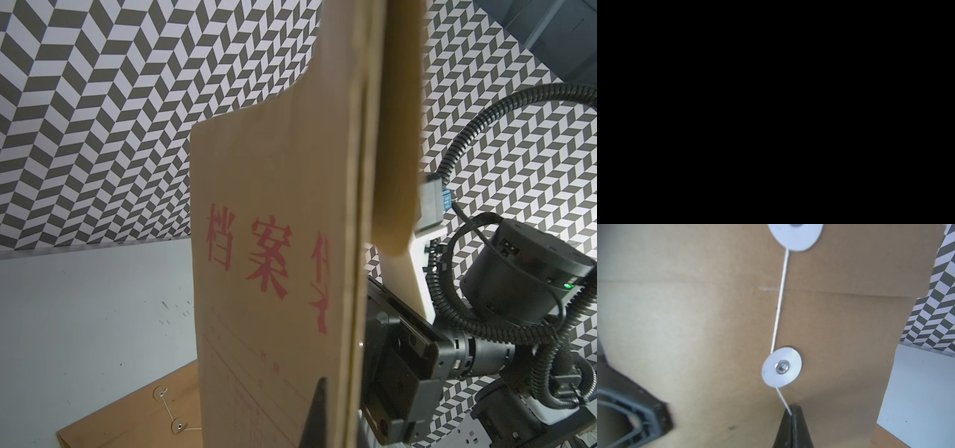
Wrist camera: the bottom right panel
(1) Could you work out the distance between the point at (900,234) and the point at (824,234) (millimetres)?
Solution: 50
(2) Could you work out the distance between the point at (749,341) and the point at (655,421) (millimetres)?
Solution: 65
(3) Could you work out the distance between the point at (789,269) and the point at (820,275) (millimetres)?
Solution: 18
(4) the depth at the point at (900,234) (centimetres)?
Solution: 7.3
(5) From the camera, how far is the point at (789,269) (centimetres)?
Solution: 6.3
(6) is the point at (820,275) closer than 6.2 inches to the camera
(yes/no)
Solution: yes
